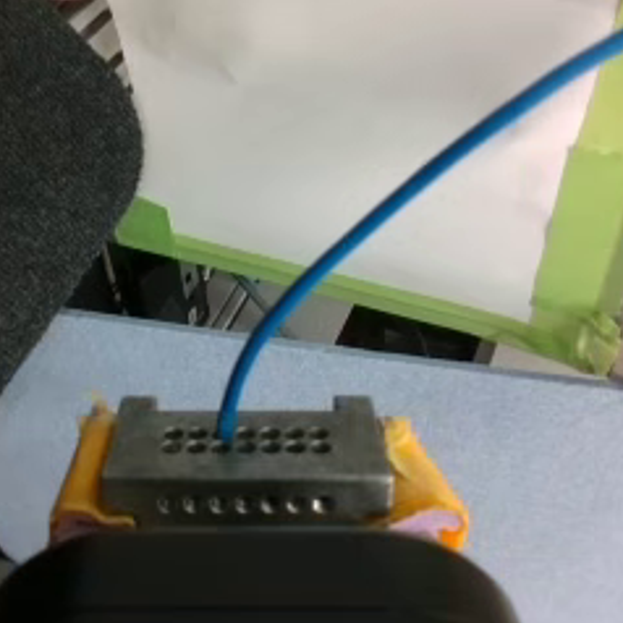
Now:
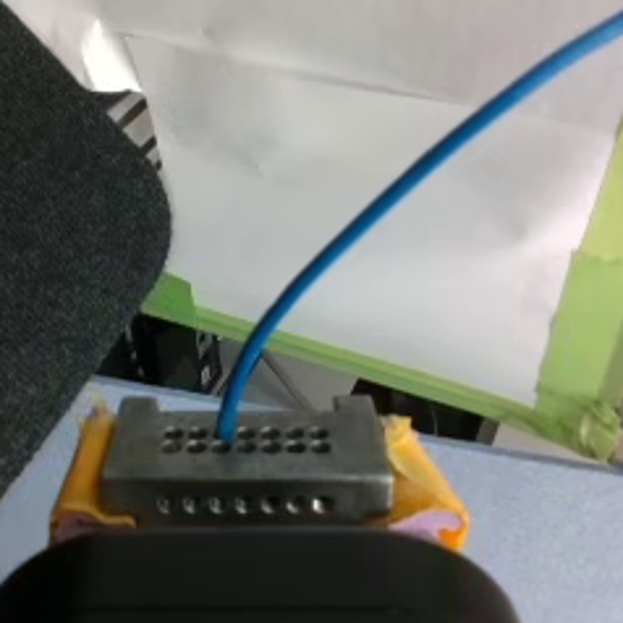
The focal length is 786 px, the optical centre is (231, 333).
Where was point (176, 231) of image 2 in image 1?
[148, 151]
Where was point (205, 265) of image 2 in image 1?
[181, 187]
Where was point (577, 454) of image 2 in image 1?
[574, 370]
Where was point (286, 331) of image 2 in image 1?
[271, 257]
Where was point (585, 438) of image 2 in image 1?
[582, 352]
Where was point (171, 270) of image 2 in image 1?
[145, 194]
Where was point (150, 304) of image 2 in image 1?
[124, 232]
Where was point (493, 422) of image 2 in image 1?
[489, 342]
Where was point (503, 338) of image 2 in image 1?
[496, 249]
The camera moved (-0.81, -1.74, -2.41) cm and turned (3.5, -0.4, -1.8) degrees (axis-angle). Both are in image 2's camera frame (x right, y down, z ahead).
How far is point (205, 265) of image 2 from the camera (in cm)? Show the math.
Same point in image 1: (181, 187)
Lens distortion: small
With the camera's turn undone = (181, 187) rotated by (-3.5, 0.4, 1.8) degrees = (191, 235)
Parallax in y = 235 - 265 = -30 px
Pixels from centre = 235 - 333 = -98 px
Depth = (focal length * move down - pixels from centre * move ahead) / parallax = (786 * (-1.74) - (-98) * (-2.41)) / (-30) = (-1367.64 - 236.18) / (-30) = -1603.82 / (-30) = 53.5 cm
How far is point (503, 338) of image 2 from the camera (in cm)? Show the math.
Same point in image 1: (496, 249)
Lens distortion: small
With the camera's turn undone = (496, 249) rotated by (-3.5, 0.4, 1.8) degrees = (503, 306)
Parallax in y = 306 - 338 = -32 px
Pixels from centre = 306 - 333 = -27 px
Depth = (focal length * move down - pixels from centre * move ahead) / parallax = (786 * (-1.74) - (-27) * (-2.41)) / (-32) = (-1367.64 - 65.07) / (-32) = -1432.71 / (-32) = 44.8 cm
